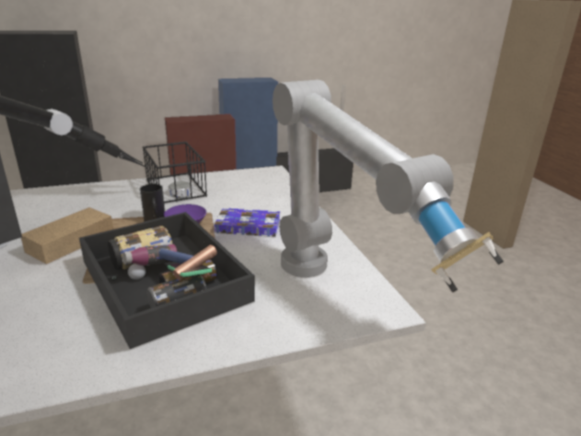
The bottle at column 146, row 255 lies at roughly 3.7 feet from the camera.
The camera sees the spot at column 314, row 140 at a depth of 3.6 feet.
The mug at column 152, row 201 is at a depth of 4.5 feet.
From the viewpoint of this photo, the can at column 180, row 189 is 5.3 feet away.
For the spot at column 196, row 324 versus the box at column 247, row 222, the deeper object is the box at column 247, row 222.
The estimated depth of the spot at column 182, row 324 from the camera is 3.2 feet.
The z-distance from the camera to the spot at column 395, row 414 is 6.3 feet.
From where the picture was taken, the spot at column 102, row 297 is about 3.5 feet away.
